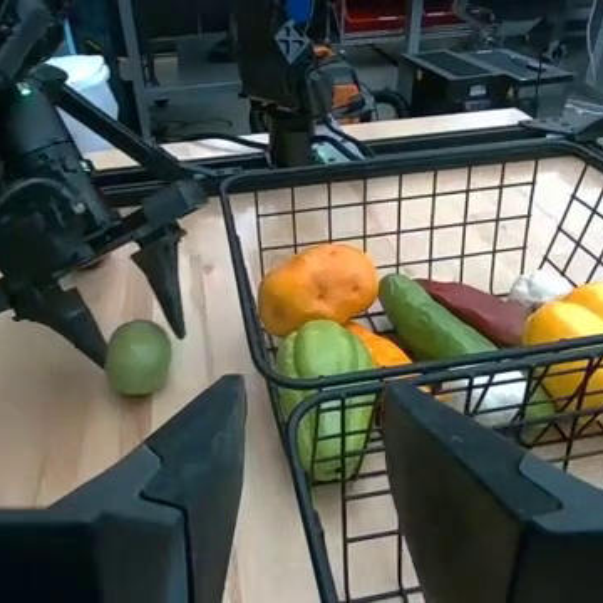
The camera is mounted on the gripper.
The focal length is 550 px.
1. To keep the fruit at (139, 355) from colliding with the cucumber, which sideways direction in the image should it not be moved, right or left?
Right
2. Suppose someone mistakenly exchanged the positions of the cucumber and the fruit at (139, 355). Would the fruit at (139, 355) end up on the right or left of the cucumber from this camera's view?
Right
